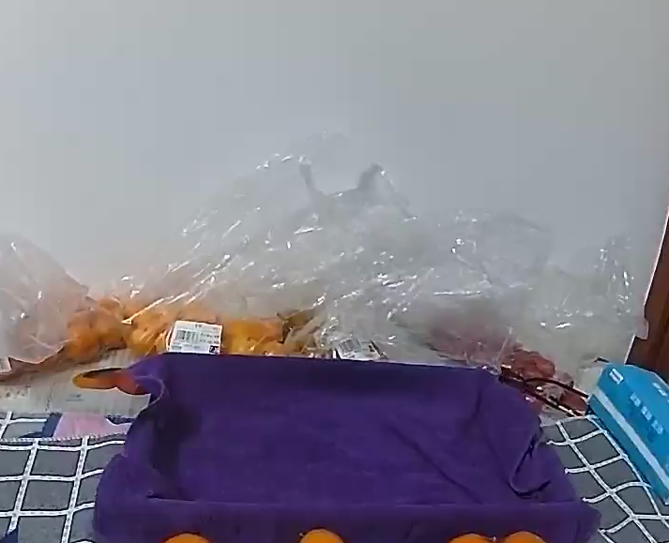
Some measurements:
The estimated depth of the spot at pixel 18,295 from the camera is 42.8 cm.
Along the camera's viewing axis, the purple towel-lined tray seen at 332,445 is 46.6 cm out.
The 3D distance between the spot at pixel 116,114 and the purple towel-lined tray seen at 332,445 comes to 41.0 cm.
The image puts the spot at pixel 214,91 at a depth of 59.5 cm.
From where the picture was taken, the spot at pixel 183,367 is about 50.3 cm away.
